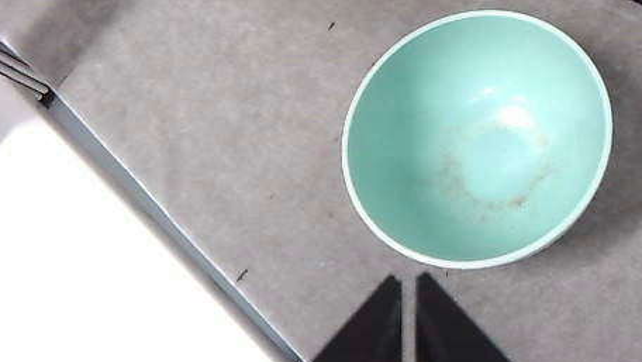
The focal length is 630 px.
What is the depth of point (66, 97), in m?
0.453
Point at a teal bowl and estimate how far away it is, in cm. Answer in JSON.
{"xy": [480, 124], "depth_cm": 33.2}
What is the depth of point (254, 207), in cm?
36.7
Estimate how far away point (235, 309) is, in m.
0.350
